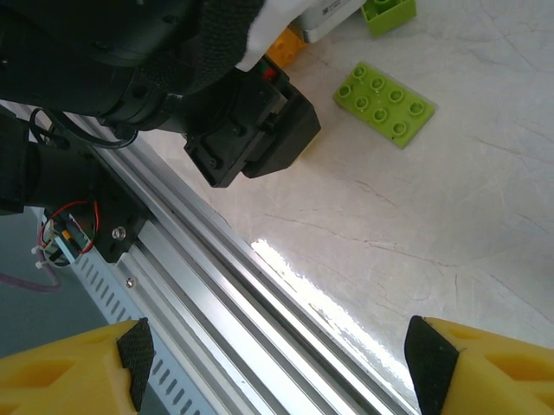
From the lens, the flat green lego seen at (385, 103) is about 22.8 centimeters away.
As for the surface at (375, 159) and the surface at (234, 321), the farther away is the surface at (234, 321).
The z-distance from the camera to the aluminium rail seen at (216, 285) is 28.8 centimeters.
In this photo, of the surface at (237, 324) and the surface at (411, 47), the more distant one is the surface at (237, 324).
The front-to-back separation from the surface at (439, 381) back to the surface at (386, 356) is 14.4 centimeters.
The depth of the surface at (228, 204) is 29.0 centimeters.
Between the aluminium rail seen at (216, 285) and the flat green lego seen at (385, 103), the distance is 19.4 centimeters.
